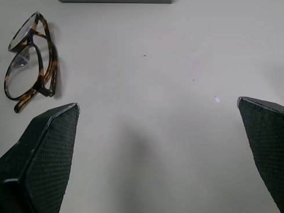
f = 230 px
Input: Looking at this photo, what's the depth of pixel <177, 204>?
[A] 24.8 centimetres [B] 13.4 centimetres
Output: [B] 13.4 centimetres
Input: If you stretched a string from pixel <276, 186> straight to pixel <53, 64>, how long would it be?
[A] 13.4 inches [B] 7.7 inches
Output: [B] 7.7 inches
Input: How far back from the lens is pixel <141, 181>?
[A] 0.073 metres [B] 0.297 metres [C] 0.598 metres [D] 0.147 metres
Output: [D] 0.147 metres
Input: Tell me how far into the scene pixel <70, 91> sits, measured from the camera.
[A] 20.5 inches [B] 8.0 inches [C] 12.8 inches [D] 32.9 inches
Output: [B] 8.0 inches
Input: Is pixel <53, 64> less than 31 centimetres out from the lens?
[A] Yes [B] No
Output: [A] Yes
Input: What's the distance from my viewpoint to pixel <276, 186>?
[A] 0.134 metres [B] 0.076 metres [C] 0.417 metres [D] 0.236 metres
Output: [B] 0.076 metres
